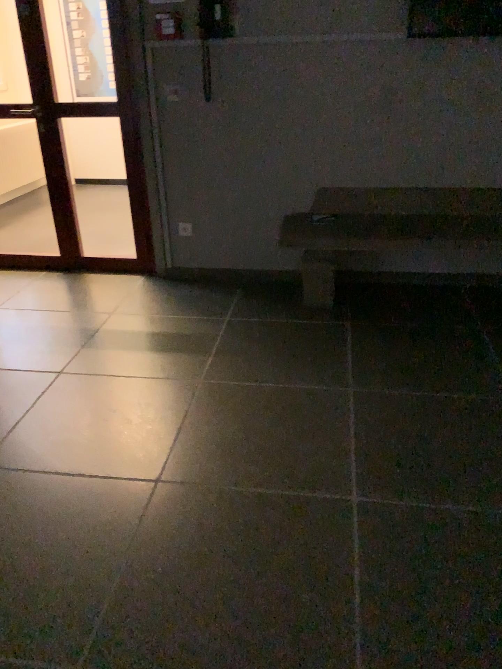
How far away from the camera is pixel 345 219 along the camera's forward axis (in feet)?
10.4

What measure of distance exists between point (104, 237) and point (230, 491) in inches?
97.8

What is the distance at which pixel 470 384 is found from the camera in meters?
2.48

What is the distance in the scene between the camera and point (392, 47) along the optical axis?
299 centimetres

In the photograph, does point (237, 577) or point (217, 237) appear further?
point (217, 237)

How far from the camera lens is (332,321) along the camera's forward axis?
3.08 metres

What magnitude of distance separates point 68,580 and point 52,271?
2741mm

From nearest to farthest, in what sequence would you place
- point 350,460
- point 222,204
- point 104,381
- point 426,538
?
point 426,538, point 350,460, point 104,381, point 222,204

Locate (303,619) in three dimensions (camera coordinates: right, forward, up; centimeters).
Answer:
(14, 148, -78)

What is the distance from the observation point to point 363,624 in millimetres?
1466

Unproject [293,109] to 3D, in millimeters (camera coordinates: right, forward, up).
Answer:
(249, 3215, 1262)

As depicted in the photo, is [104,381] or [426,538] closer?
[426,538]

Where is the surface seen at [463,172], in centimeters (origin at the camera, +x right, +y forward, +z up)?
(124, 322, 90)

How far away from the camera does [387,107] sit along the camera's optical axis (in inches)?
123

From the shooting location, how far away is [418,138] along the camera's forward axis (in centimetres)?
318

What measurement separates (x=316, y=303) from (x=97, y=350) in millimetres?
1265

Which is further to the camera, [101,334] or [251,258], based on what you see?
[251,258]

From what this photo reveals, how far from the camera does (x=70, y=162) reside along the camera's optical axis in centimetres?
364

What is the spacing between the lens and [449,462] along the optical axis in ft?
6.64

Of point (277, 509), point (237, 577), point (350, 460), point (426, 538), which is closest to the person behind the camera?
point (237, 577)

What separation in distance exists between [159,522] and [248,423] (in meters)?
0.61

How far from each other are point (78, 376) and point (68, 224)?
1560 mm

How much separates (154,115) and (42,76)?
74cm
